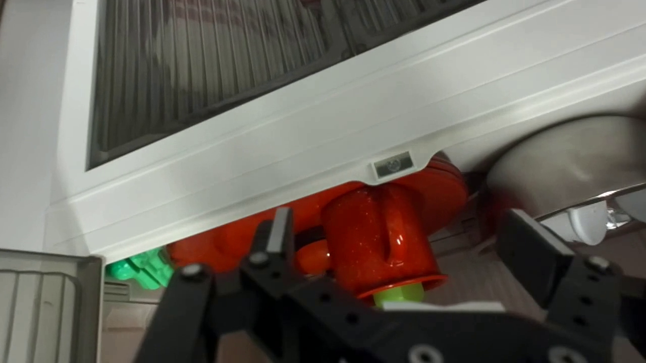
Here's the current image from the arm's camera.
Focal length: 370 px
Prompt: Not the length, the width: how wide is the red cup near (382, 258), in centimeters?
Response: About 7.8 cm across.

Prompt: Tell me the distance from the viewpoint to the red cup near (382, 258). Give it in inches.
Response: The red cup near (382, 258) sits about 10.6 in away.

